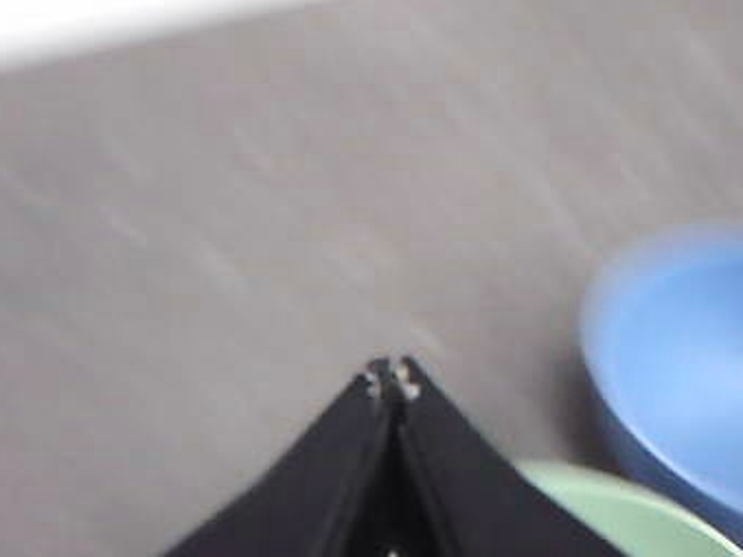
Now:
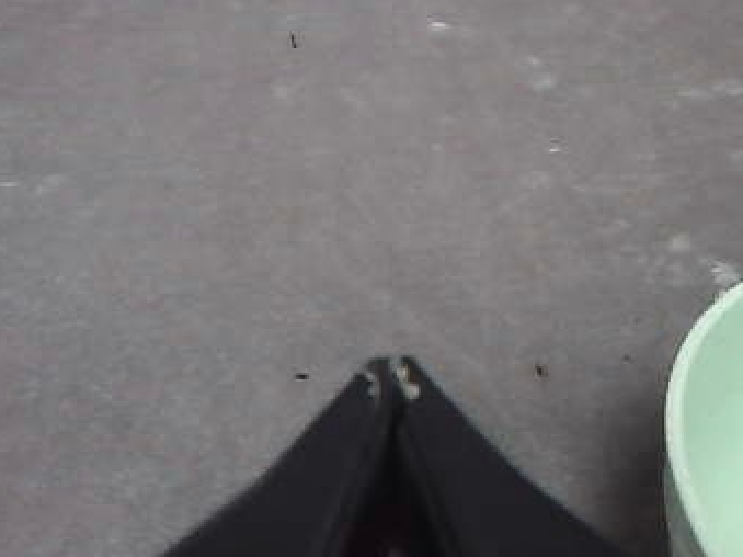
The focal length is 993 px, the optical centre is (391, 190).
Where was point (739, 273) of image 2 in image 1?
hidden
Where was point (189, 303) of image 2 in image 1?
out of view
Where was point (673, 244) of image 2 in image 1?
hidden
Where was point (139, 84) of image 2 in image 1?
out of view
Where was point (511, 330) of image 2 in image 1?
hidden
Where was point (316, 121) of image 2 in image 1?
[35, 368]
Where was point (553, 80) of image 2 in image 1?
[237, 268]
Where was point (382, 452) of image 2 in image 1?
on the gripper
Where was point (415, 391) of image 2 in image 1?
on the gripper
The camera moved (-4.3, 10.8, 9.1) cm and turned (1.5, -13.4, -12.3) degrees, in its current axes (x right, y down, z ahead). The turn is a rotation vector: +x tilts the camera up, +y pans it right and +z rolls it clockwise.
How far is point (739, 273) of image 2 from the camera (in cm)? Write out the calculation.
Match in image 1: hidden, so can't triangulate
Depth by eye ≈ 35.1 cm
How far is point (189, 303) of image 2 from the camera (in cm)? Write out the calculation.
Match in image 1: out of view, so can't triangulate
Depth by eye ≈ 33.9 cm
